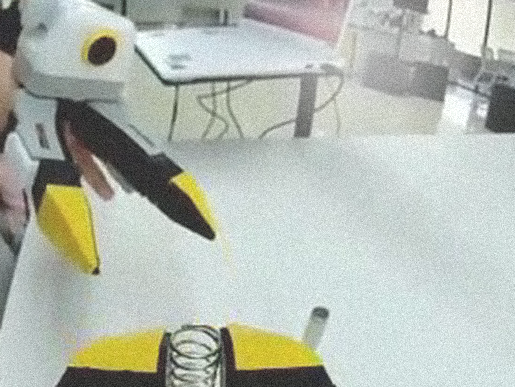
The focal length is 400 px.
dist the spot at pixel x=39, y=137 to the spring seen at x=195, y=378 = 0.17 m.
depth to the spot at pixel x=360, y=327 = 0.30 m.
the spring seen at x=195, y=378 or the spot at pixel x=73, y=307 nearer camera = The spring seen at x=195, y=378.
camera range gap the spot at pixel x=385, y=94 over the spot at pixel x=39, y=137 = 4.60 m.
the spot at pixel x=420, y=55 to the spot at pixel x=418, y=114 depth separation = 0.76 m.
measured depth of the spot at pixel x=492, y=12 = 4.68 m.
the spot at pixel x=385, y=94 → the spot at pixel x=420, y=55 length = 0.84 m.
